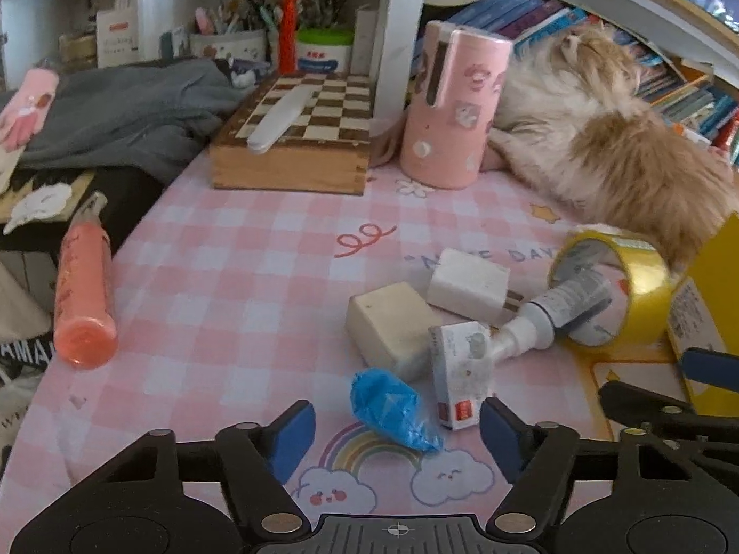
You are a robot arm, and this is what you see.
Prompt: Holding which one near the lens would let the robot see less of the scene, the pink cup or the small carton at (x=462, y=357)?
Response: the pink cup

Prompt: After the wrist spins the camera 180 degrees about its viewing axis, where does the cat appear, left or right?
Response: left

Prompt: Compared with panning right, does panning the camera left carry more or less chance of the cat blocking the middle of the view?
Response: less

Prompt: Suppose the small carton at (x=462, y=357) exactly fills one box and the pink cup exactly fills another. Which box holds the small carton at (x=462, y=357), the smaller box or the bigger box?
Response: the smaller box

